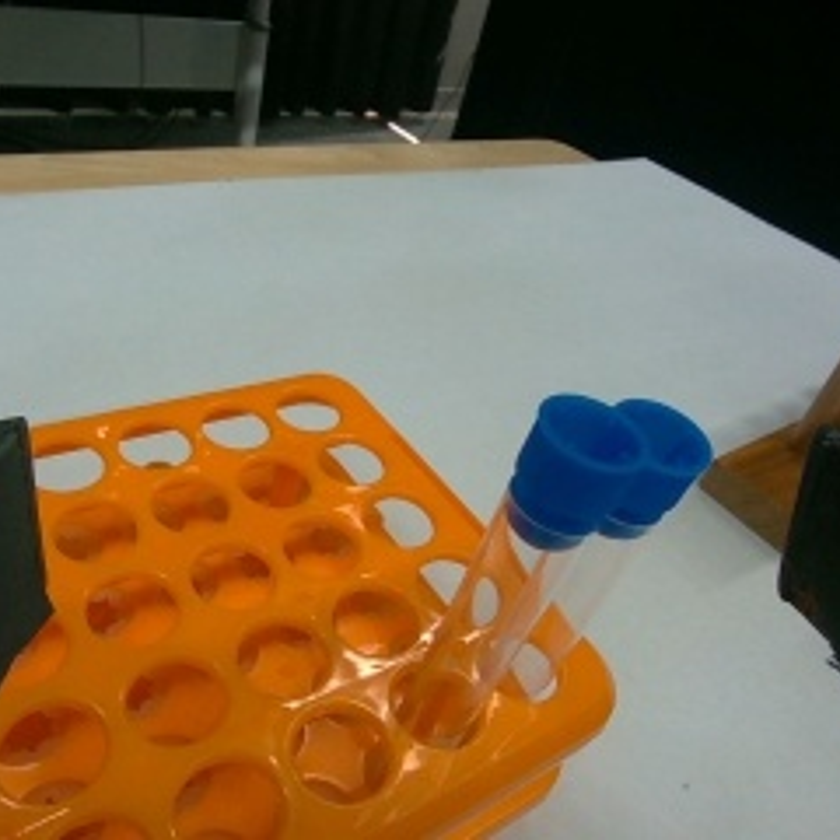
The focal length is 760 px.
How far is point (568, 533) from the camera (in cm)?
11.2
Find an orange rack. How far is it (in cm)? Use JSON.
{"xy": [260, 533], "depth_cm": 17.6}
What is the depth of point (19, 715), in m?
0.134
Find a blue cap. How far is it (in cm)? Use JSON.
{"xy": [582, 449], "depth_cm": 10.8}
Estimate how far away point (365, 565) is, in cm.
17.6
